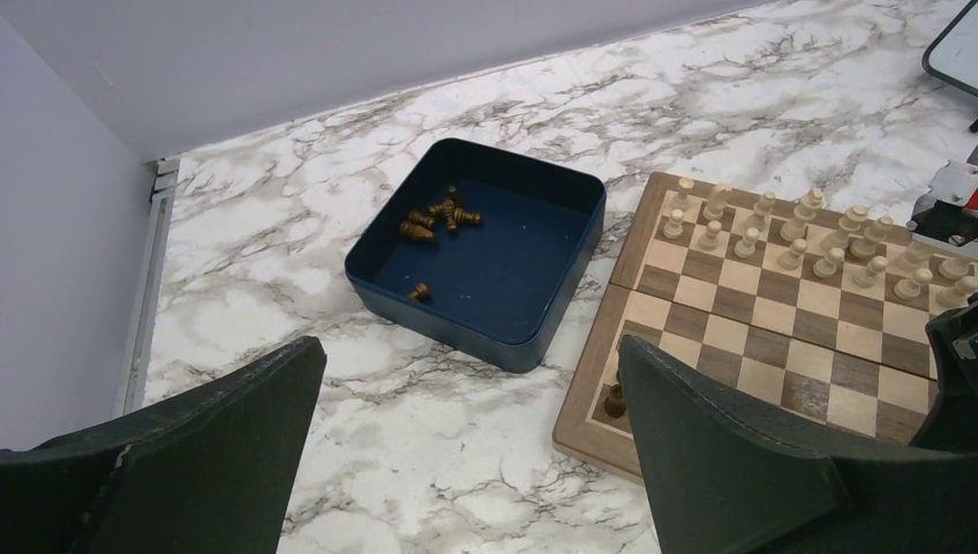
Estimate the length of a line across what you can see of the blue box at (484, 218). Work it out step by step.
Real size ≈ 19.7 cm
Edge pixels: (433, 339), (513, 153)
Apparent size = √((513 - 433)² + (339 - 153)²) = 202 px
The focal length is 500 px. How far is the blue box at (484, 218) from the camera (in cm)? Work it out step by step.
Depth = focal length · real size / apparent size = 500 · 19.7 / 202 = 48.8 cm
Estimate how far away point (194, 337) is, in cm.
47.7
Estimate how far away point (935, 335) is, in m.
0.253
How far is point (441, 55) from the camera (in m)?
0.643
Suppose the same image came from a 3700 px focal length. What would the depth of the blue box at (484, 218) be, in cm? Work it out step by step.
Depth = focal length · real size / apparent size = 3700 · 19.7 / 202 = 360.8 cm
